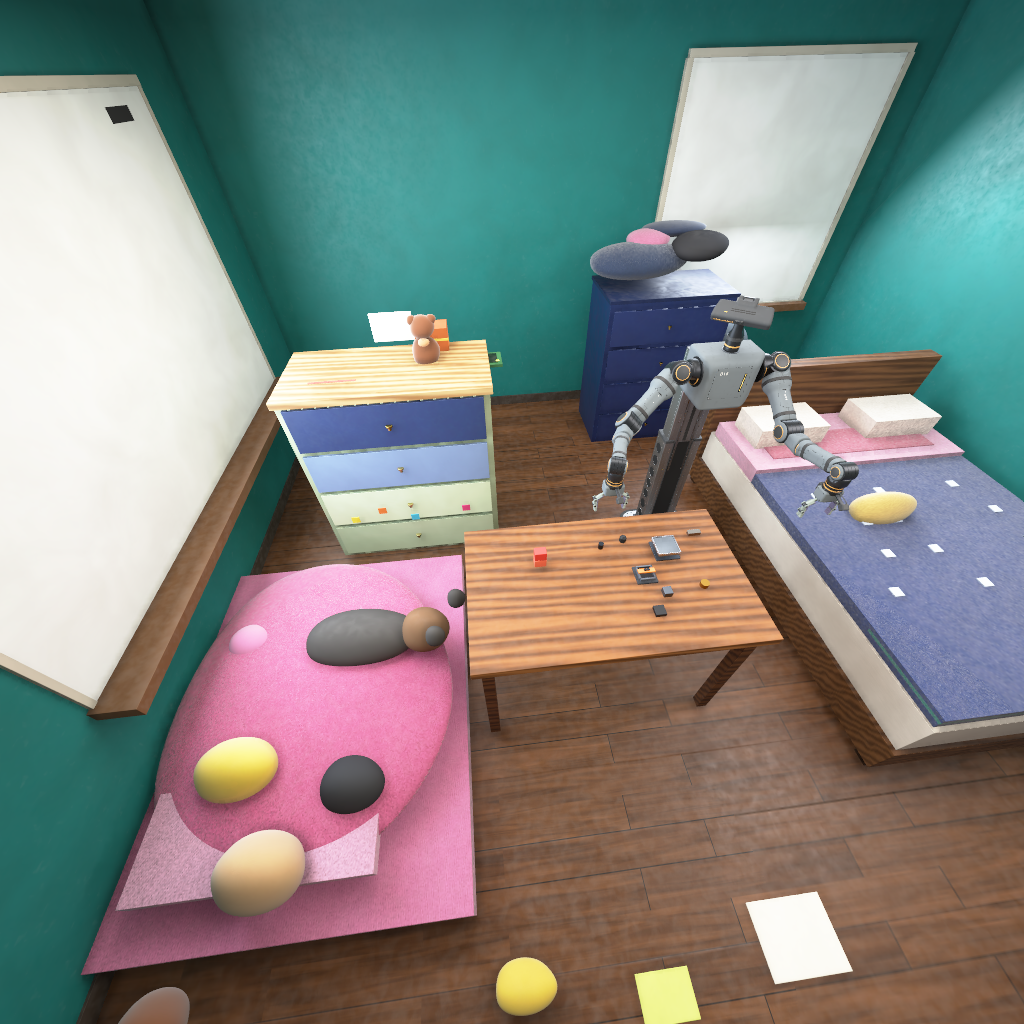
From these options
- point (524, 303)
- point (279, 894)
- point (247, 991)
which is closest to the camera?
point (279, 894)

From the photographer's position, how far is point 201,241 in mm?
2539

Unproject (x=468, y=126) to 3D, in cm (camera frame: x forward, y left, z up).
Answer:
(274.3, 28.3, 250.6)

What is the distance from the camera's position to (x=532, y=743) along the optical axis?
2.11 meters

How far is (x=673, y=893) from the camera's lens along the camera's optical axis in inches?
67.51

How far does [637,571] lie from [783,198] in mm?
3352

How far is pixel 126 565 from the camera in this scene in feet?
5.93

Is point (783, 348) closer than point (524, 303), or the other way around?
point (524, 303)

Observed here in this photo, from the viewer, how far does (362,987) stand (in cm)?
155.4

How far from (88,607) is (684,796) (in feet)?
8.58

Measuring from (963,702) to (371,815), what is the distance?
2.39 m

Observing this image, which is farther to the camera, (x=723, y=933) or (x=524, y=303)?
(x=524, y=303)

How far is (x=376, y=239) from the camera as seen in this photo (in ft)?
10.28

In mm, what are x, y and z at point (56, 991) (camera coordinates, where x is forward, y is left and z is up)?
(1400, 1511, -1590)

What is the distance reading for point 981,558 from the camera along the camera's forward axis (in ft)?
7.09

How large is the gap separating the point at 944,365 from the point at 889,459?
36.60 inches

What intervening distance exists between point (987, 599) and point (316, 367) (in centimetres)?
354.0

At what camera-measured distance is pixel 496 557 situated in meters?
1.91

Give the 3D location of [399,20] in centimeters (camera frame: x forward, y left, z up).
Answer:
(239.3, 63.8, 278.7)

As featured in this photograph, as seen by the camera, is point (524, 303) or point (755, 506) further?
point (524, 303)

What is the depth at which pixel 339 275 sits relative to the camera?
3.27 m

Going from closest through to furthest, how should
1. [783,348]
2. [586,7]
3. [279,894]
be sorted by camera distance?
1. [279,894]
2. [586,7]
3. [783,348]

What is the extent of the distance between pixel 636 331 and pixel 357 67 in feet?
7.62
